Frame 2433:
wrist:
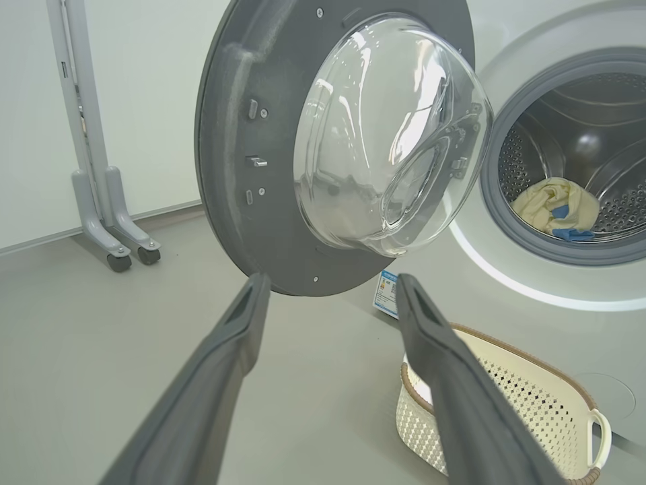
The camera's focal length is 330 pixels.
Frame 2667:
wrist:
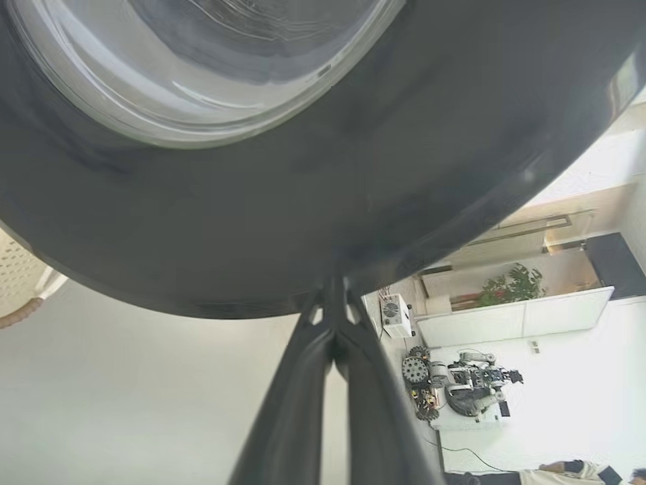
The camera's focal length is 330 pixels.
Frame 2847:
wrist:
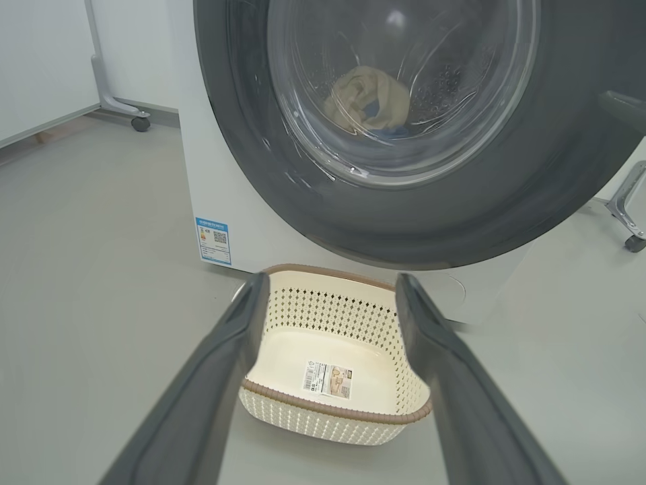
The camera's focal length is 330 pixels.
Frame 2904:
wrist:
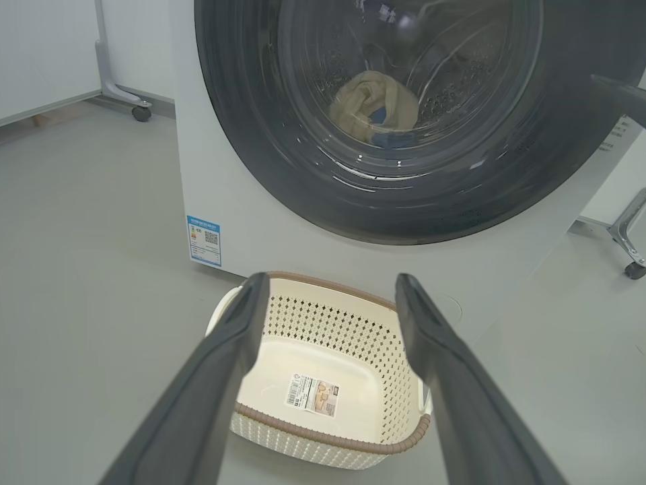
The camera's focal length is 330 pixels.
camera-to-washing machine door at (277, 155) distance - 0.448 metres
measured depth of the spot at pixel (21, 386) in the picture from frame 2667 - 0.408 metres
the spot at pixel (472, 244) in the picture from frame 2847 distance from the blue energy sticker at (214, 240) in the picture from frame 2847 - 0.458 metres
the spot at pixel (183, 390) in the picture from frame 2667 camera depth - 0.637 metres
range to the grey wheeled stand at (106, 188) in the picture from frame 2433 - 0.904 metres
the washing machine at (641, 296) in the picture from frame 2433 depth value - 0.485 metres
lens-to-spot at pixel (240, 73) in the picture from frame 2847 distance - 0.415 metres
